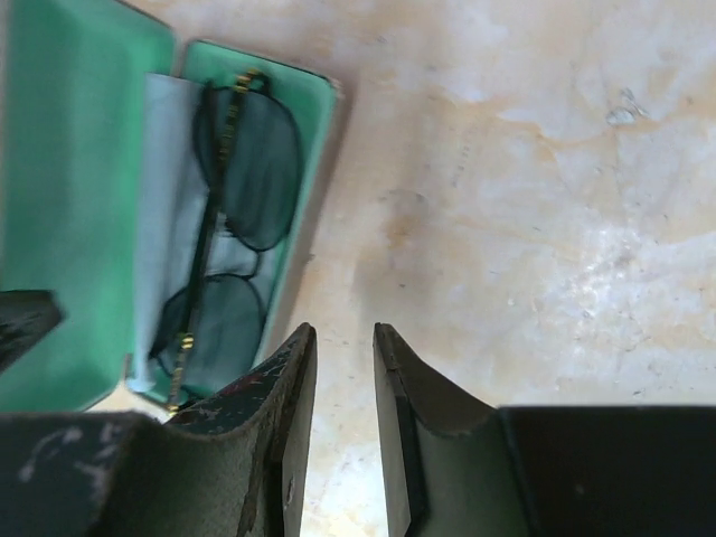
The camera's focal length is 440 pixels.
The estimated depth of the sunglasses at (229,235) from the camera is 17.8 cm.
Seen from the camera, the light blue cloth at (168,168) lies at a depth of 15.8 cm.
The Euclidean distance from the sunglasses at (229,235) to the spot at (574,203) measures 13.2 cm.
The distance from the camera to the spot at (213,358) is 19.0 cm.
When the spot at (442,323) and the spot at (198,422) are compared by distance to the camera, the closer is the spot at (198,422).
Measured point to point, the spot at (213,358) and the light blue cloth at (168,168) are 8.2 cm apart.
